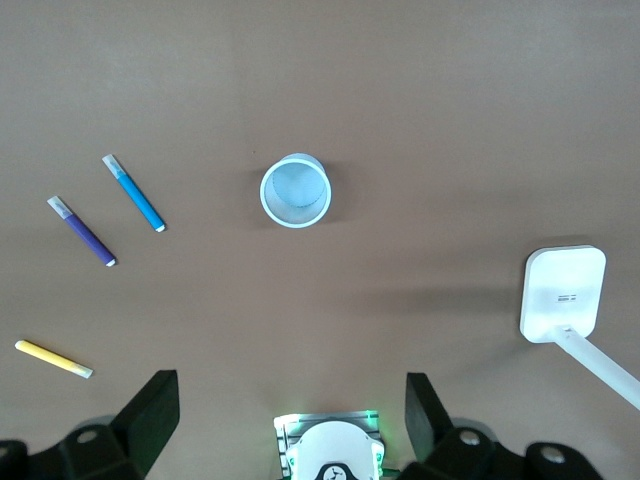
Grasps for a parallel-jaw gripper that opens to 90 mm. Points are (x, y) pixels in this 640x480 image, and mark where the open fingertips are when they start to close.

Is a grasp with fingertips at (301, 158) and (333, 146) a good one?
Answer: No

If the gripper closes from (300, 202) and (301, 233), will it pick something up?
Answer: Yes

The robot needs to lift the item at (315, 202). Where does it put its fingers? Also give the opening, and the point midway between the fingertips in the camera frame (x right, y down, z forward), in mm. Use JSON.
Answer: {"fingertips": [[294, 146], [301, 197]], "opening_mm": 76, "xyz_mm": [-36, -103, 576]}

